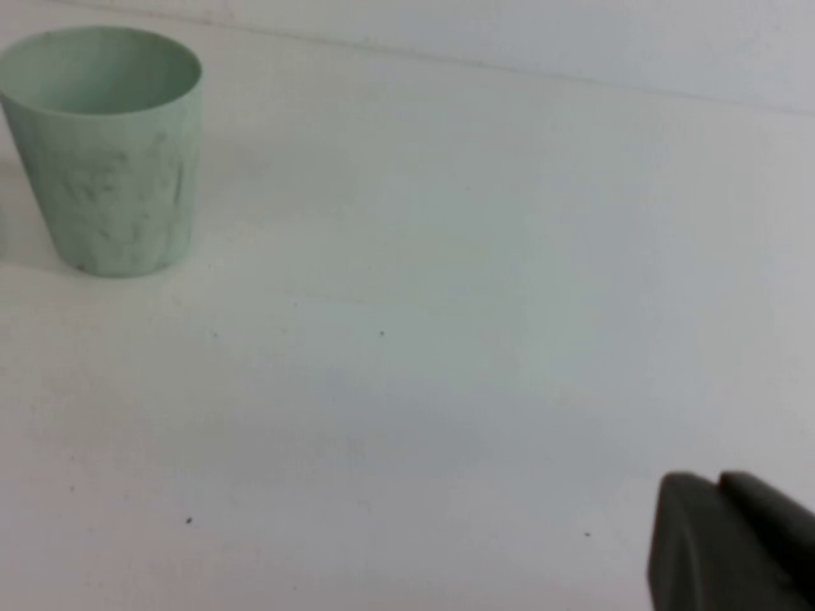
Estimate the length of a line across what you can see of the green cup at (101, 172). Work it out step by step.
Actual size ≈ 10.5 cm
Edge pixels: (101, 27), (101, 275)
Size in pixels = 275 - 27 = 248 px
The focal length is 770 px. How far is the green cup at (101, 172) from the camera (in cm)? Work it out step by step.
Distance = focal length * actual size / size in pixels = 770 * 10.5 / 248 = 32.6 cm
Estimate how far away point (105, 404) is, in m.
0.289
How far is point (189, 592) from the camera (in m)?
0.241
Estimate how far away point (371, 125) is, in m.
0.475
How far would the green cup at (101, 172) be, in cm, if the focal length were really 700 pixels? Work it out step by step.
Distance = focal length * actual size / size in pixels = 700 * 10.5 / 248 = 29.6 cm
